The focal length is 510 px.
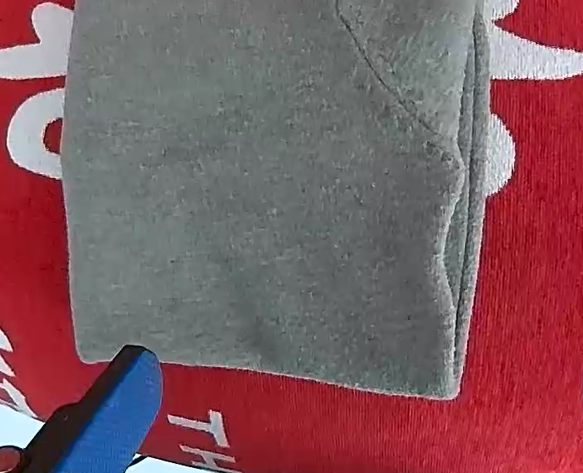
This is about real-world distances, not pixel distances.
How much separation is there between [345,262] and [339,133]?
0.05 m

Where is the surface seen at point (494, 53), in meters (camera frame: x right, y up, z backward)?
(0.094, 0.086, -0.215)

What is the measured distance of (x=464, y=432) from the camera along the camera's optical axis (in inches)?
9.23

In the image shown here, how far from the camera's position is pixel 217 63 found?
7.91 inches

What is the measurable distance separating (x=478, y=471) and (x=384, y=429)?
0.194 ft

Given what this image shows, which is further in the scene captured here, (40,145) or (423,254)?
(40,145)

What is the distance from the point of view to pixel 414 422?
0.788 ft

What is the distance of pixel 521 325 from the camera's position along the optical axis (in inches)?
8.55

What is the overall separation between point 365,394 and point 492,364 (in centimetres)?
6.4

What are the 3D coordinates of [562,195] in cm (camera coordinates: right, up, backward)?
(12.3, 1.8, -20.9)

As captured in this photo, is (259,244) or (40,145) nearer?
(259,244)

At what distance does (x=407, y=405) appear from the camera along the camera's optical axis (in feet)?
0.79

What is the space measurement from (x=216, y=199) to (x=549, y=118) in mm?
153

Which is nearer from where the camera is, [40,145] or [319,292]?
[319,292]

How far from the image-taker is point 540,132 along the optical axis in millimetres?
210

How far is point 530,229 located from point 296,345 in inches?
4.56

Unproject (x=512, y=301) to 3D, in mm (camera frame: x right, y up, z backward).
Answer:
(100, -31, -217)

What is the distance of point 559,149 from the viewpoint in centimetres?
20.8

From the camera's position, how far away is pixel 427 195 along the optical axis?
183 millimetres

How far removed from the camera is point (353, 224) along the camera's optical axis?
195 millimetres

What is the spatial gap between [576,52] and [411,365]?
0.544 ft
